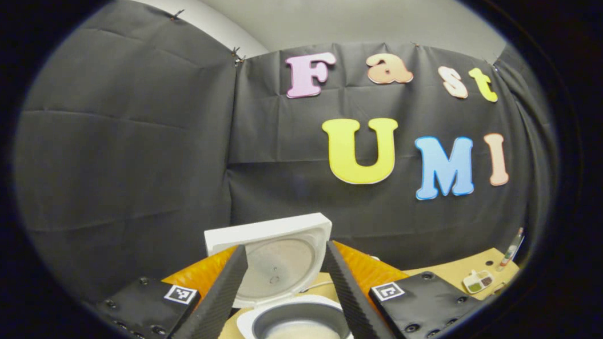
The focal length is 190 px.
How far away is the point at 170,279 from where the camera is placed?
6.9 cm

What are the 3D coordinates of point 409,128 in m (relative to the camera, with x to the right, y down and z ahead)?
(0.540, -0.227, 0.770)

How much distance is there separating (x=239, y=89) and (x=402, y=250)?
146.6 cm

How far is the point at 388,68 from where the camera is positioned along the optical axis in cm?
82.5

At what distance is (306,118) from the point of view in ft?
3.003

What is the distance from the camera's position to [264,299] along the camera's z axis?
1.087ft

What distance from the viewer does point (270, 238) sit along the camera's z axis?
0.285 meters

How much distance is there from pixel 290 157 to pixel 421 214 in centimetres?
72.9

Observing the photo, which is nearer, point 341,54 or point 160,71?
point 160,71

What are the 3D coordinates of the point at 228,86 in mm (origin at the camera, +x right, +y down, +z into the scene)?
(-457, -615, 1002)

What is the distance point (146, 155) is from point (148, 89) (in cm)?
30.7

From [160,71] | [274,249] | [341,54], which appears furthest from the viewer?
[341,54]

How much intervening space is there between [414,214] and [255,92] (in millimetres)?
1189

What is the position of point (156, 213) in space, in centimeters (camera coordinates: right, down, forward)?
(-54.2, 19.7, 51.4)

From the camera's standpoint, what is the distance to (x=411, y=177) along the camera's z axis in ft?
2.460

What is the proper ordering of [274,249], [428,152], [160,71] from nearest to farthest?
[274,249] → [160,71] → [428,152]

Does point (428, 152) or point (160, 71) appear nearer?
point (160, 71)

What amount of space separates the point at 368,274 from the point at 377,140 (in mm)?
812

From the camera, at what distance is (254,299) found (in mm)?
314

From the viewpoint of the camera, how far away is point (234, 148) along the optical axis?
1000 millimetres

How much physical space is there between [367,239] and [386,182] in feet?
1.045

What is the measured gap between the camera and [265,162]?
3.066 feet

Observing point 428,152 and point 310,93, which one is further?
point 310,93
